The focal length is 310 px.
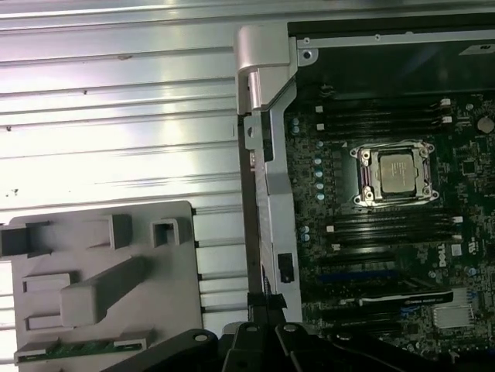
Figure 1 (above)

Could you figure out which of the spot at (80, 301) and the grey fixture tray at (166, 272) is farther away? the grey fixture tray at (166, 272)
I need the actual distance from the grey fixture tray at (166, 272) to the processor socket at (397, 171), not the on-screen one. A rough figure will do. 30 cm
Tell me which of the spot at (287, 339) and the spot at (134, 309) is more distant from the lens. the spot at (134, 309)
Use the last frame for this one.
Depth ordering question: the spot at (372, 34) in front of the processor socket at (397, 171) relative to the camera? yes
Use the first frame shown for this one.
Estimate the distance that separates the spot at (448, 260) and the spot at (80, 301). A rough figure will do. 39 cm
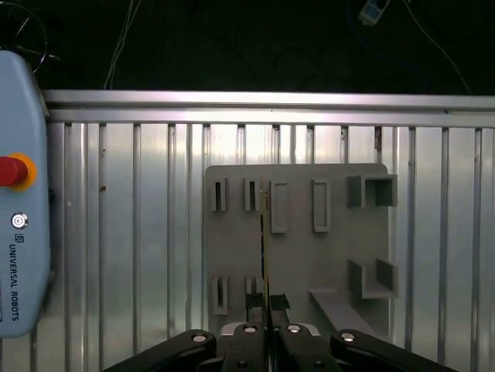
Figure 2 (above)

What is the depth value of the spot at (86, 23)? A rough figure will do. 118 cm
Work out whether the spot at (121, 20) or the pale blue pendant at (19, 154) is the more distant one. the spot at (121, 20)
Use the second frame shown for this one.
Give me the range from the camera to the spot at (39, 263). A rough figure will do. 31 cm
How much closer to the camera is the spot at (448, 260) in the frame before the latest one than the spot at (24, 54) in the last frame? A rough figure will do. 79 cm
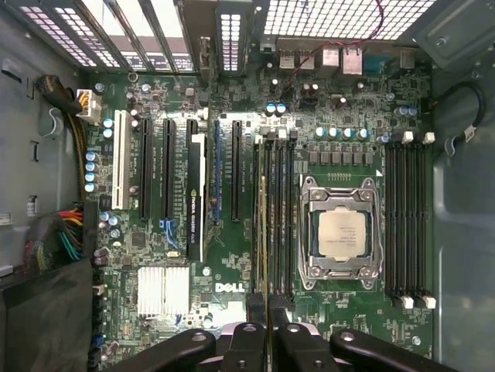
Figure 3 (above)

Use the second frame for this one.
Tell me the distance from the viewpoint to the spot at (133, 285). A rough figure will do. 35 cm
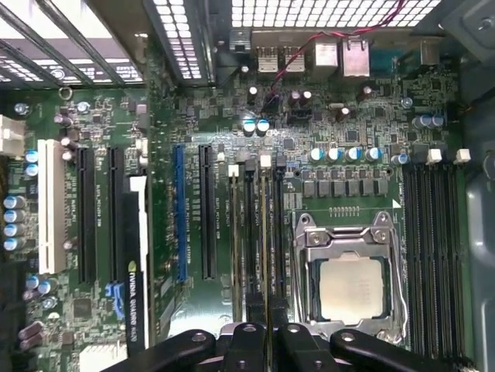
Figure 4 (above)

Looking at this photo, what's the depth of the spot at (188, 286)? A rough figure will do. 21 cm
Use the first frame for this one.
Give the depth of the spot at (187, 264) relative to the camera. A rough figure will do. 36 cm
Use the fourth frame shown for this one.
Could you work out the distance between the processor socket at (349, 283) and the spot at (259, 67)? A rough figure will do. 16 cm
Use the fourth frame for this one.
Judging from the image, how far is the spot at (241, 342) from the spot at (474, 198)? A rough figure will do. 20 cm
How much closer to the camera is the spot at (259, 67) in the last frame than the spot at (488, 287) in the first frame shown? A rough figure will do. 16 cm
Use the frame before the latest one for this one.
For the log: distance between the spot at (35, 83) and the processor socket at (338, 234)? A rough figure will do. 27 cm
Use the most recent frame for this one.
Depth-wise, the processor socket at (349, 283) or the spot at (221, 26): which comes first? the spot at (221, 26)
